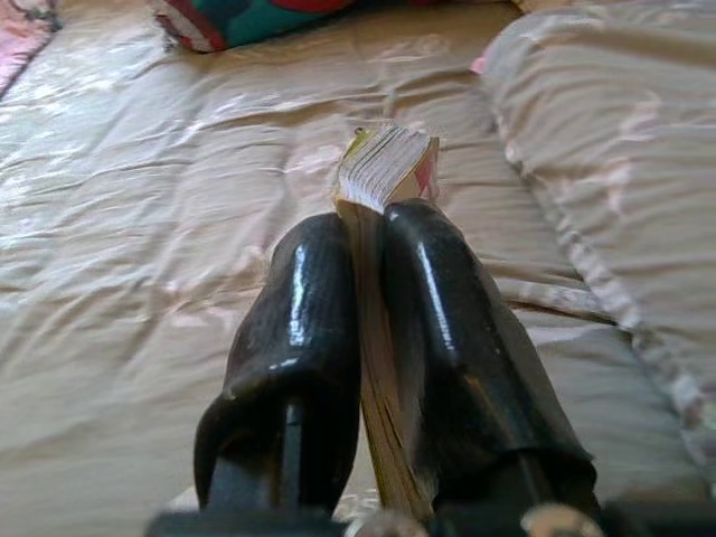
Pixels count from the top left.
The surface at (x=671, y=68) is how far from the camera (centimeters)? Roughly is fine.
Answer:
Approx. 38 cm
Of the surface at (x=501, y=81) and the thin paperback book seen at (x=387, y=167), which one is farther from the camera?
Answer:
The surface at (x=501, y=81)
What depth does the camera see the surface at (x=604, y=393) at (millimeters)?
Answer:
Approx. 297 mm
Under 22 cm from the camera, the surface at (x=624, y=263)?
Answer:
Nope
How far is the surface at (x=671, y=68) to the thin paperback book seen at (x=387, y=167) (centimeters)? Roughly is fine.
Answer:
Approx. 40 cm
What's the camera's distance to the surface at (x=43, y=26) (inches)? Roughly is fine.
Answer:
Approx. 39 in
